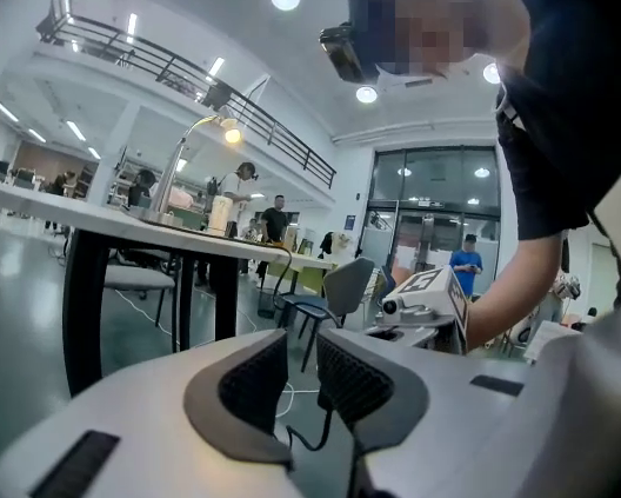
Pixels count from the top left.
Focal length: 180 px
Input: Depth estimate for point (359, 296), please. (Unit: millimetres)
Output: 1179
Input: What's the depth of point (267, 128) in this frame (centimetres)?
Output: 364
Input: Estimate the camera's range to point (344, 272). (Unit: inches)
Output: 39
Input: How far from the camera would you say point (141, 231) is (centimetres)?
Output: 14
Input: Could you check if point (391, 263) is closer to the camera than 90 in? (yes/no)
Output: No.
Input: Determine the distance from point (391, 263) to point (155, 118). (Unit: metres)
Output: 5.82
